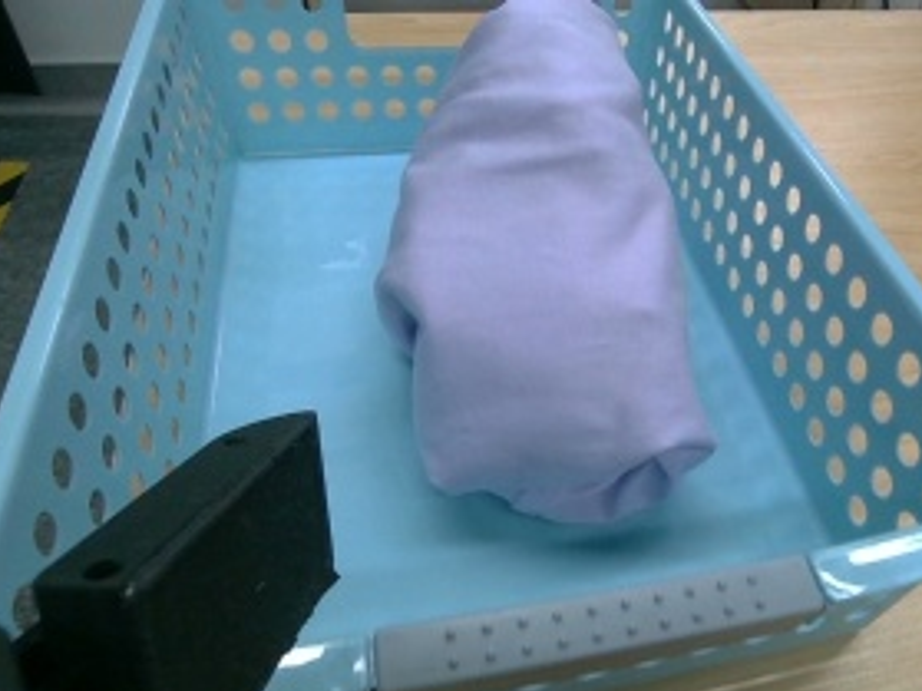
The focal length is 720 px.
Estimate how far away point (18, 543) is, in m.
0.127
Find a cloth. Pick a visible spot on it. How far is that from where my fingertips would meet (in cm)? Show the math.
Where the fingertips would meet: pixel (640, 437), depth ≈ 11.2 cm
Cloth: pixel (530, 285), depth ≈ 19.2 cm
Forward = object depth - fingertip depth = 19.2 - 11.2 = 8.0 cm
Right of the fingertips ≈ -2.2 cm
Down from the fingertips ≈ -3.6 cm
Total distance = √(forward² + right² + down²) = √(8.0² + (-2.2)² + (-3.6)²) = 9.0 cm
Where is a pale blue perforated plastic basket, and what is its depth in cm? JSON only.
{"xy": [206, 328], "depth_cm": 24.9}
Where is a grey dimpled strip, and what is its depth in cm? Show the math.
Pixel: (474, 652)
Edges: (377, 671), (820, 593)
Span in pixels = √((820 - 377)² + (671 - 593)²) = 450 px
Actual span ≈ 7.8 cm
Depth = focal length · actual span / span in pixels = 720 · 7.8 / 450 = 12.5 cm
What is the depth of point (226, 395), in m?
0.243
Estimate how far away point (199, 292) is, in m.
0.245
